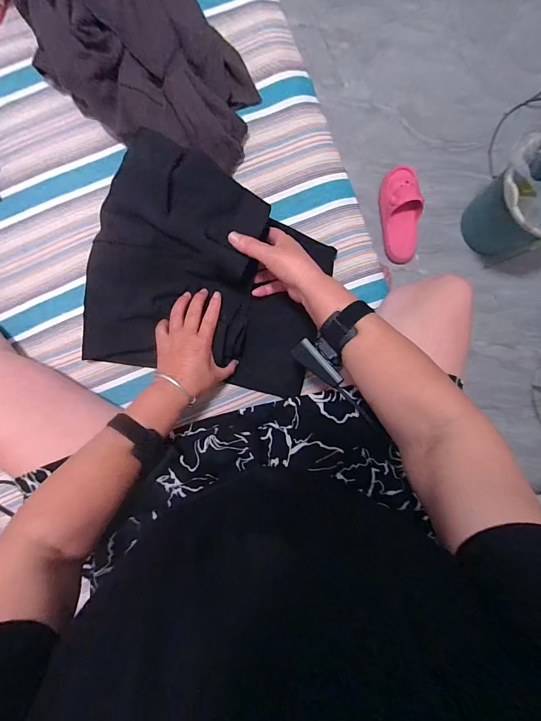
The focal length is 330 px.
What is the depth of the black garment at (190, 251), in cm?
45.8
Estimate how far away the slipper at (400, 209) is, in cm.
99.9
